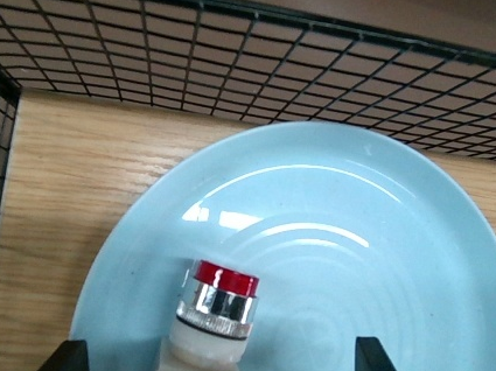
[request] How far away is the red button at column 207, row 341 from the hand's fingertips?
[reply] Looks like 0.012 meters.
